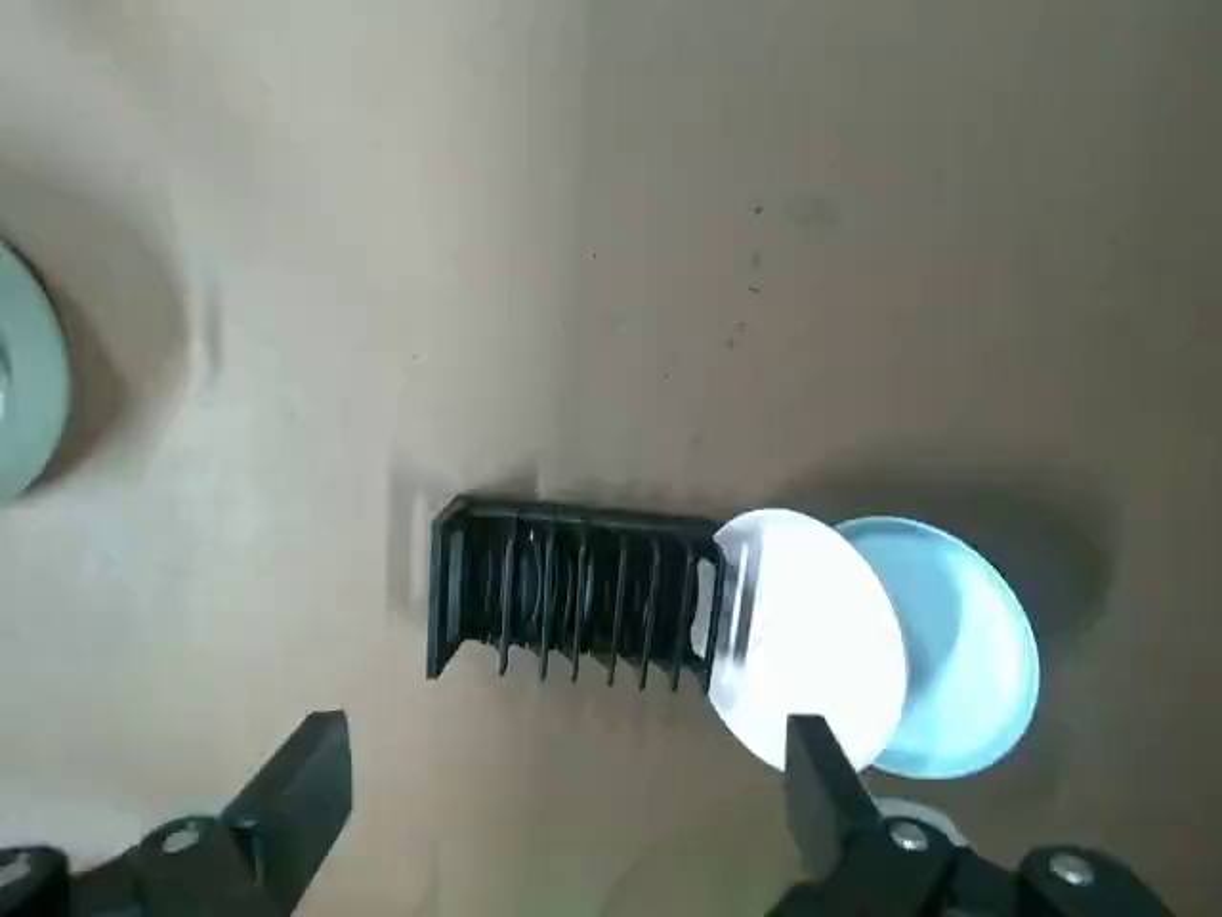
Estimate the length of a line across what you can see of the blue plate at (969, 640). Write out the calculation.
True size ≈ 17.4 cm
Edge pixels: (927, 523), (967, 774)
Size in the image = √((967 - 927)² + (774 - 523)²) = 254 px
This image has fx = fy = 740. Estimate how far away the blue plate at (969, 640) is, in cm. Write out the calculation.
Distance from the camera = focal length · true size / size in the image = 740 · 17.4 / 254 = 50.7 cm
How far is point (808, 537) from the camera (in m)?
0.52
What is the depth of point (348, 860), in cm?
65.6
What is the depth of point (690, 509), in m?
0.58
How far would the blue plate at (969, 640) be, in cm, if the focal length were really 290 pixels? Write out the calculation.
Distance from the camera = focal length · true size / size in the image = 290 · 17.4 / 254 = 19.9 cm
